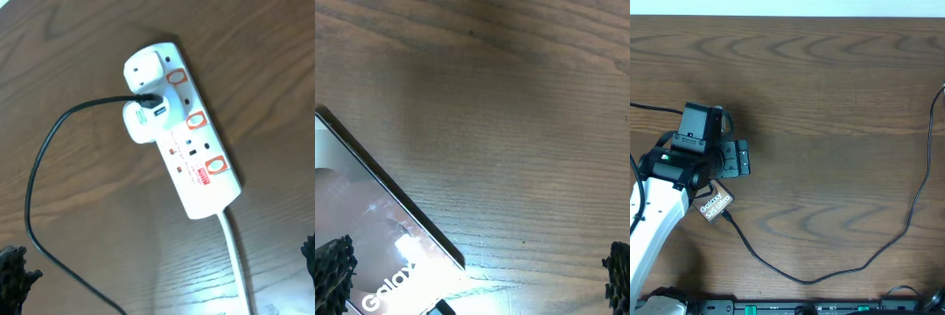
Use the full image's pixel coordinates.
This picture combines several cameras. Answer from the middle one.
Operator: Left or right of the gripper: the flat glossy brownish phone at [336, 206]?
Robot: Left
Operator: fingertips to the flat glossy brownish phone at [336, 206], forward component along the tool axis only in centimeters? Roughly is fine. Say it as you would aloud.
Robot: Ten centimetres
